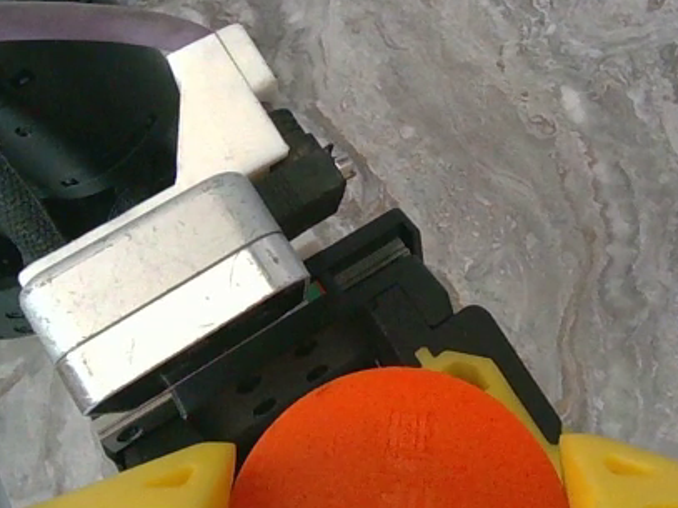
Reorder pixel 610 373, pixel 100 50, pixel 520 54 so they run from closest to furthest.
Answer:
pixel 100 50, pixel 610 373, pixel 520 54

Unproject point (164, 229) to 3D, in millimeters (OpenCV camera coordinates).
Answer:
(-28, -4, 108)

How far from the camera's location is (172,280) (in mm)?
106

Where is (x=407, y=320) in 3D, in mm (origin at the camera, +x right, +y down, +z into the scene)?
(17, 16, 161)

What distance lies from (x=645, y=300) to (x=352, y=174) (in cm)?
21.2

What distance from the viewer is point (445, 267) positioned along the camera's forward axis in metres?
0.40

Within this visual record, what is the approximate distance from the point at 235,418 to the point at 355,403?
0.08m

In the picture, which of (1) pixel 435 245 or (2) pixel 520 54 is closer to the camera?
(1) pixel 435 245

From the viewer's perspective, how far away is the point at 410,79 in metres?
0.48

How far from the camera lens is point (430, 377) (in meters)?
0.09

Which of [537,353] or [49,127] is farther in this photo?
[537,353]

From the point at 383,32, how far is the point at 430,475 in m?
0.47

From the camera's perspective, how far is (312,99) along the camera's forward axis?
1.667ft

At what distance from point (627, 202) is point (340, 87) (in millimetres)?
235

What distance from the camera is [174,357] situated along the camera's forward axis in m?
0.11

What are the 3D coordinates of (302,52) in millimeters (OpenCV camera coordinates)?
(-30, -167, 536)

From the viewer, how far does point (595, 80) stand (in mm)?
418

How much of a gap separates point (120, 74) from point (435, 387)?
133mm

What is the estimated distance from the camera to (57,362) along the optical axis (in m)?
0.10

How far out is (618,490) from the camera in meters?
0.07

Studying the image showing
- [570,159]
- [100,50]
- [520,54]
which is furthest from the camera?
[520,54]

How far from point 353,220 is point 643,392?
20.9cm

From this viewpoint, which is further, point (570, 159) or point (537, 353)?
point (570, 159)
